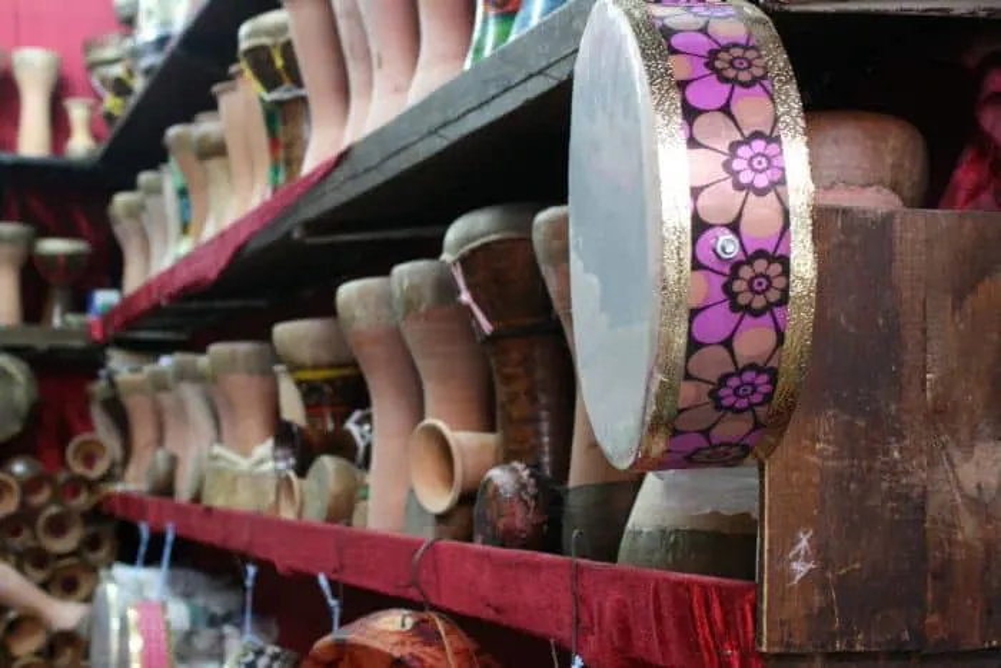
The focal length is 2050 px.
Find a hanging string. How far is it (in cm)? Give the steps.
Pixel: (249, 600)
Opposite edges: (248, 640), (249, 562)
Span in pixels = sqrt((249 - 248)**2 + (640 - 562)**2) = 78 px
Real span ~ 15.9 cm
Distance = focal length * real span / span in pixels = 2050 * 15.9 / 78 = 417.9 cm
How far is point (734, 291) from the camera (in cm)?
248.2
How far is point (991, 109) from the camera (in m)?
2.81
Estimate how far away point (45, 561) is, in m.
6.11
